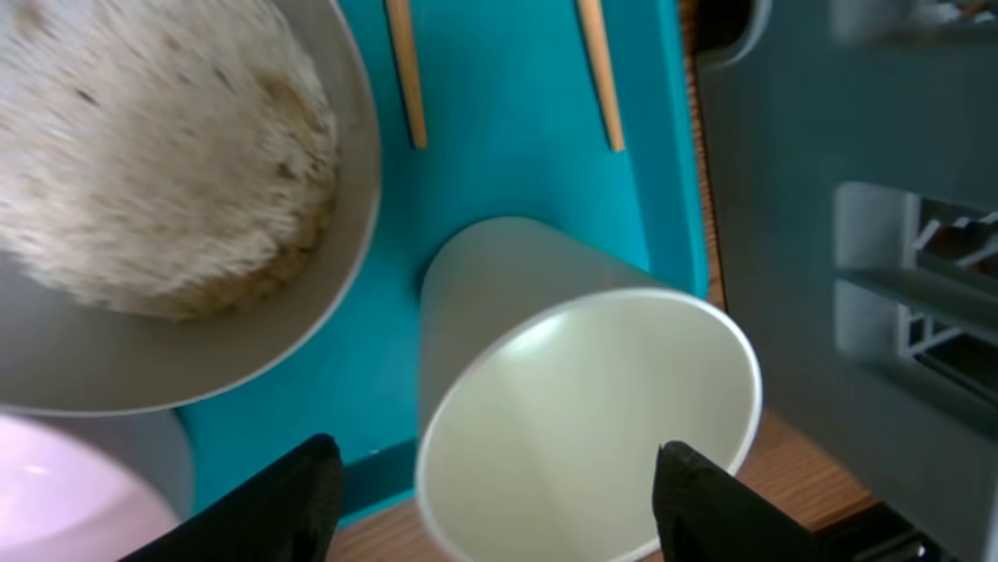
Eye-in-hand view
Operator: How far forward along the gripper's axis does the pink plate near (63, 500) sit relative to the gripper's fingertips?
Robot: About 4.6 centimetres
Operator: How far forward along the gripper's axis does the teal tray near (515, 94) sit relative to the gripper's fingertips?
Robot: About 9.5 centimetres
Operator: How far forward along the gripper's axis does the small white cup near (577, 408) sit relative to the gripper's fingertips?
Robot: About 5.3 centimetres
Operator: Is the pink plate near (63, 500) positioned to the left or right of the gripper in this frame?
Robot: Left
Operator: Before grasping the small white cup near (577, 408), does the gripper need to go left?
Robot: No
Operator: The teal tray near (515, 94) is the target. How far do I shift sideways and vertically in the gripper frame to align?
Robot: 0.5 centimetres right, then 5.6 centimetres up
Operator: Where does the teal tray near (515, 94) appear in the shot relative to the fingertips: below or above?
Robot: Above
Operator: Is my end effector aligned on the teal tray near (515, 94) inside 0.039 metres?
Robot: No
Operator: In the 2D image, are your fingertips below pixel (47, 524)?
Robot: No
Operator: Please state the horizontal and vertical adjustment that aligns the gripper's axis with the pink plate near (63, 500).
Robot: 14.4 centimetres left, then 6.5 centimetres down
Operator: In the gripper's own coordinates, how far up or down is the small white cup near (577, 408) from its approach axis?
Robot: 3.2 centimetres down
